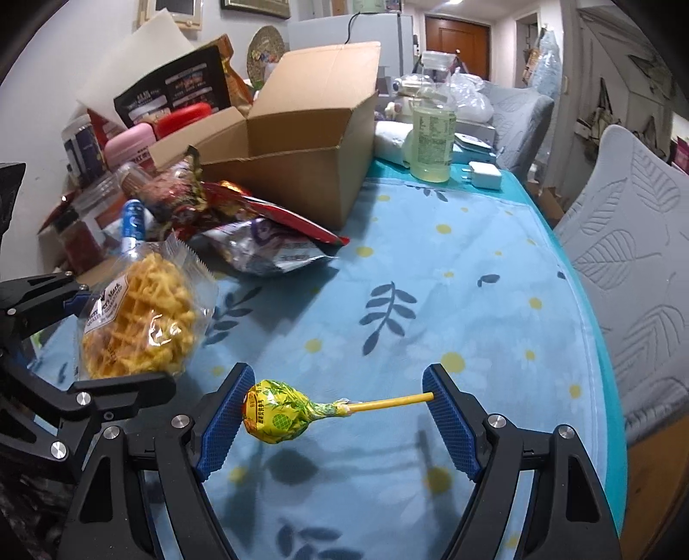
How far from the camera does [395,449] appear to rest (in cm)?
11.9

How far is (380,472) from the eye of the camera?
110 mm

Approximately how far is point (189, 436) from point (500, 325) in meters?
0.193

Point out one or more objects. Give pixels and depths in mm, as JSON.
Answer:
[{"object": "open cardboard box", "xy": [302, 142], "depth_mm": 414}, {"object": "pack", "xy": [138, 319], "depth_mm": 101}, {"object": "white charger", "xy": [485, 175], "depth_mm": 318}]

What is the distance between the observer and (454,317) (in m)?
0.176

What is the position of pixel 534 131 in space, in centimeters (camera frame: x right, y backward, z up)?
(43.8, -38.7, 36.3)

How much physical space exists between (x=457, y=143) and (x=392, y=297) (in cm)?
40.8

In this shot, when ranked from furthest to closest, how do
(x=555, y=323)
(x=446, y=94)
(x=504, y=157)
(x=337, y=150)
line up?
(x=504, y=157)
(x=446, y=94)
(x=337, y=150)
(x=555, y=323)

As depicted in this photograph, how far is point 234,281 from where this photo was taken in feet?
0.723

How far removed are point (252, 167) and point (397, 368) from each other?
209mm

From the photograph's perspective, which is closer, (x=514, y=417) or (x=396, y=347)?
(x=514, y=417)

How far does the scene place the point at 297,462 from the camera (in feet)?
0.386

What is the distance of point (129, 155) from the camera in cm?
30.4

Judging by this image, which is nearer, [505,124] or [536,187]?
[505,124]

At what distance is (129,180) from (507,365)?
0.505 meters

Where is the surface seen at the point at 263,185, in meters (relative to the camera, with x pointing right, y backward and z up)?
(-0.072, -0.232, 0.104)

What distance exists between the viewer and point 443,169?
33.2cm

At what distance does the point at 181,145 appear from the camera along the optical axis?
0.910 feet
